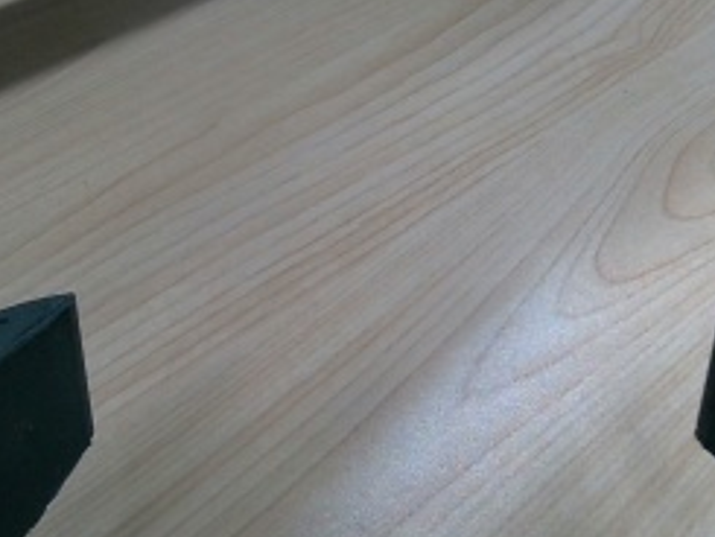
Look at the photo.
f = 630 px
A string stretched from pixel 482,83 to pixel 132,141 would measure 162 mm.
The depth of pixel 482,83 is 295 mm.
Pixel 59,16 and pixel 518,269 are 312 mm apart.
The camera is separated from pixel 518,269 by 221 mm.
The picture puts pixel 106,62 at a depth of 329 mm.
The z-distance from the camera to pixel 433,520 is 167 mm.
